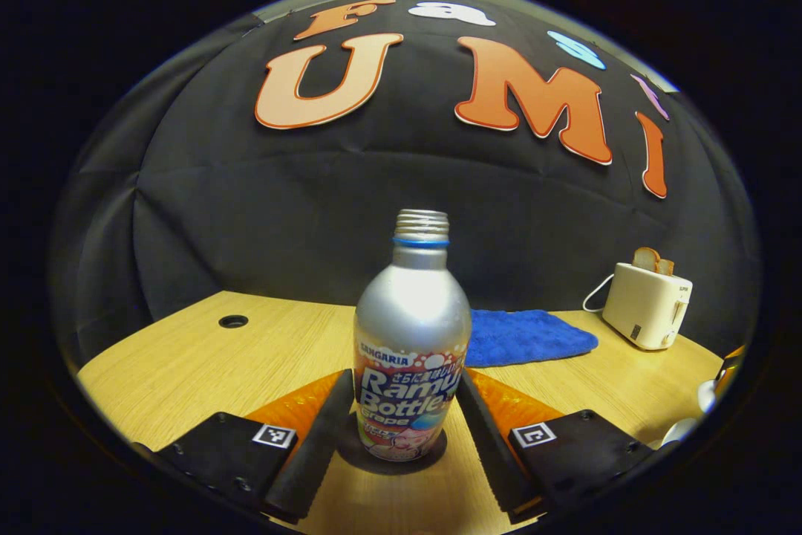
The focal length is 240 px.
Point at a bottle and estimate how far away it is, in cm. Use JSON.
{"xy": [411, 316], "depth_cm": 9.6}
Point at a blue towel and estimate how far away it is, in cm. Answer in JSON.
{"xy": [517, 336], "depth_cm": 32.8}
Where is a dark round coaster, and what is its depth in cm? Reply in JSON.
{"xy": [352, 450], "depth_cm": 12.9}
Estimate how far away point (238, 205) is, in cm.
37.6
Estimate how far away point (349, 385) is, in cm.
12.4
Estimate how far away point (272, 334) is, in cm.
31.1
